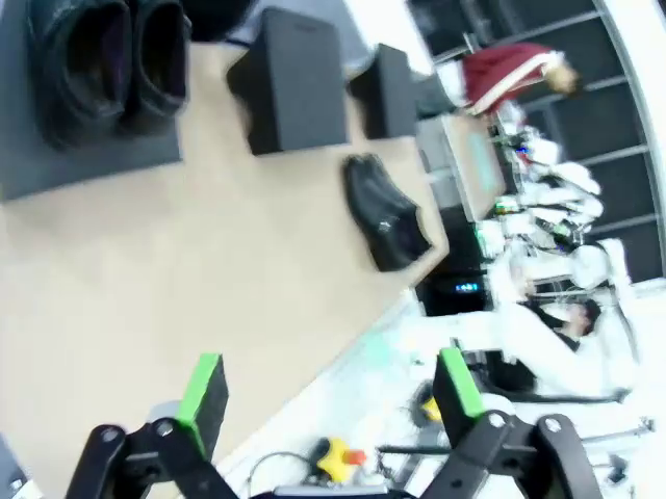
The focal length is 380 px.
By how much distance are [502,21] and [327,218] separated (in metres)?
4.353

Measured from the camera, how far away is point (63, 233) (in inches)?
13.29

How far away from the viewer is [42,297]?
1.005 feet

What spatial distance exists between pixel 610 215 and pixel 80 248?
15.428ft

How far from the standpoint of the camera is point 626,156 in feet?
10.388

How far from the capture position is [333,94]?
66.2 centimetres

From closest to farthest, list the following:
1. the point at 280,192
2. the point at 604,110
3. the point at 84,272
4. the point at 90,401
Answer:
the point at 90,401
the point at 84,272
the point at 280,192
the point at 604,110

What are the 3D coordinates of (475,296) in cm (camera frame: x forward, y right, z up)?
(278.6, 111.5, -32.2)

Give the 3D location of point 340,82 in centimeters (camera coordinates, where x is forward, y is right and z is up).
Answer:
(68.1, 1.7, 33.5)

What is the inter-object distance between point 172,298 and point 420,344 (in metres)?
0.796

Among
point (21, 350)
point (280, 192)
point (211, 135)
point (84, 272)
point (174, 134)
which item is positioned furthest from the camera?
point (280, 192)

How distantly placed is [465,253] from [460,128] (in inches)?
30.21

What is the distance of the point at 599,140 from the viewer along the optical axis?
332.8cm

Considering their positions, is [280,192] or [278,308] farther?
[280,192]

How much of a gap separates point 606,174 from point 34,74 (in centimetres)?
467.6

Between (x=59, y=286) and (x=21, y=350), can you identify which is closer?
(x=21, y=350)

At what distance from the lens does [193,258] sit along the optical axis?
1.545 ft

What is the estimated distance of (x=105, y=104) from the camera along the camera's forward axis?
0.285m

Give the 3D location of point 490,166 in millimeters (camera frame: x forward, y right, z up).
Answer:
(2578, 1176, 657)

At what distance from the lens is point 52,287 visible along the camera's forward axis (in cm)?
31.8

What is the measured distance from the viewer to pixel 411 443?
1066 millimetres

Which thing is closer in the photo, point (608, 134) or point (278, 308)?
point (278, 308)

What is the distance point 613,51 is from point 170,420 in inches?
186.03
